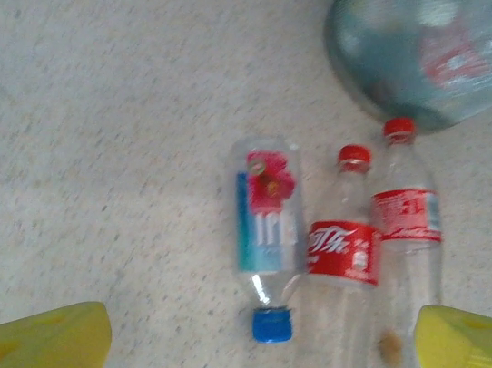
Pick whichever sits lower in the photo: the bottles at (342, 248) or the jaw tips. The jaw tips.
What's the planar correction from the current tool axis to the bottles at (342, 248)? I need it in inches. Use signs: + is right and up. (2.5, -3.6)
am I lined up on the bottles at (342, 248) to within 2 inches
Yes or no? No.
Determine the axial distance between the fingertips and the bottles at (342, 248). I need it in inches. 6.3
